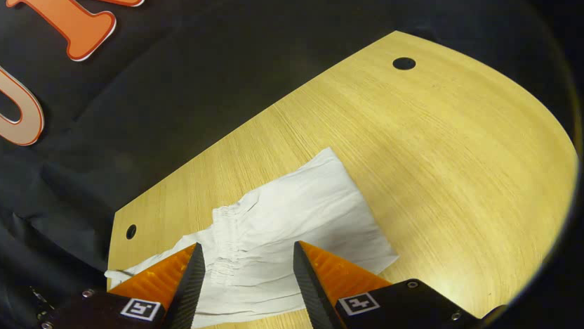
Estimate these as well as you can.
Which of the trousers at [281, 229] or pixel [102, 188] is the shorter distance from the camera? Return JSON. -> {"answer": "trousers at [281, 229]"}
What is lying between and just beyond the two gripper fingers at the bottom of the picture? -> It is a piece of pale, crumpled fabric that looks like a garment.
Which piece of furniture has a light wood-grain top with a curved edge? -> Table
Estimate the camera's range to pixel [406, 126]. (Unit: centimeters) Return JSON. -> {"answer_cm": 35.9}
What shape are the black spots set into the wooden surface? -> Round, like discs
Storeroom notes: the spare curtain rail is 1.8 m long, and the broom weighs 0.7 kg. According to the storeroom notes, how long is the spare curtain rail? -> 1.8 m
